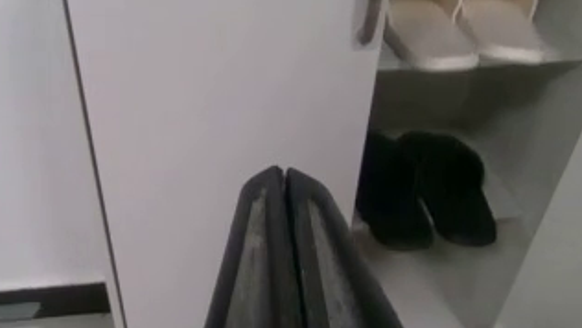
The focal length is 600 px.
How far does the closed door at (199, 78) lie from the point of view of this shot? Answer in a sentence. Along the camera's viewing axis, the closed door at (199, 78) is 0.419 metres out.
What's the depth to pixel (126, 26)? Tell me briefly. The z-distance from the camera to pixel (126, 26) is 0.389 metres.
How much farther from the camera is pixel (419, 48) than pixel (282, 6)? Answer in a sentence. Pixel (419, 48) is farther from the camera than pixel (282, 6) by 0.101 metres.
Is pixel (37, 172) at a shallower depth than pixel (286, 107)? No.
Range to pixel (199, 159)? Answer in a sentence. From the look of it, pixel (199, 159) is 0.459 metres from the camera.
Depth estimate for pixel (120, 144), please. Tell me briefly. The depth of pixel (120, 144) is 0.440 metres.
